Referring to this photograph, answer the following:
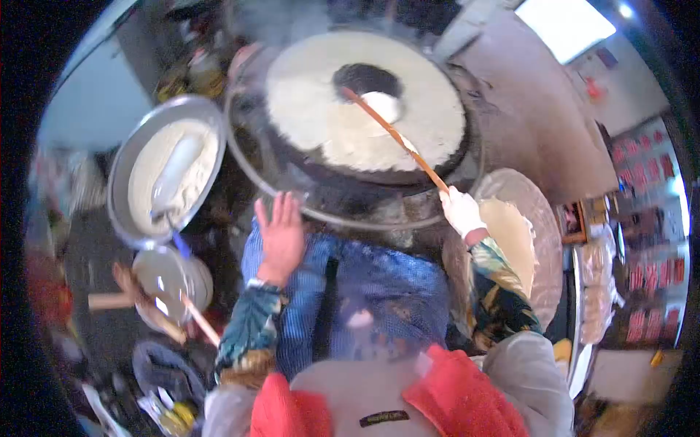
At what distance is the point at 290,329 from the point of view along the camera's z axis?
0.376m

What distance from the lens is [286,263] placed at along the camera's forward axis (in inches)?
14.39

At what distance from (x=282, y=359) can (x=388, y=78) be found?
69.9 centimetres

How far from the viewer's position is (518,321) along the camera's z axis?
275 mm

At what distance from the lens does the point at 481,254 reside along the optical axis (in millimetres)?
394

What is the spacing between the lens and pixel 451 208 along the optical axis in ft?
1.548

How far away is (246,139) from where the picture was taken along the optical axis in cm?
42.7

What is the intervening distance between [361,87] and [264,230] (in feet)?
1.404

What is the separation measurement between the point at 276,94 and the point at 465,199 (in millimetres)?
515

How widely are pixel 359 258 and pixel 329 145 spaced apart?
34.7 cm

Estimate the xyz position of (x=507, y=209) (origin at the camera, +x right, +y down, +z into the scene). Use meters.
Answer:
(0.642, -0.106, 0.865)

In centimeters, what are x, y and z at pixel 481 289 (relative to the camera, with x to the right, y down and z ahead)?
(21.8, 10.7, 37.1)

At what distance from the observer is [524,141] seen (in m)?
0.813

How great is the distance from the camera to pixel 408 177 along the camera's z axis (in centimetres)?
50.2

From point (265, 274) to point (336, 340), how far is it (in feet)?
0.567

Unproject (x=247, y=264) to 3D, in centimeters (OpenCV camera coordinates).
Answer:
(-27.3, 7.3, 46.6)

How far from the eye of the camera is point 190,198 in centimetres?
59.3

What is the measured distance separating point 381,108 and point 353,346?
1.746 ft
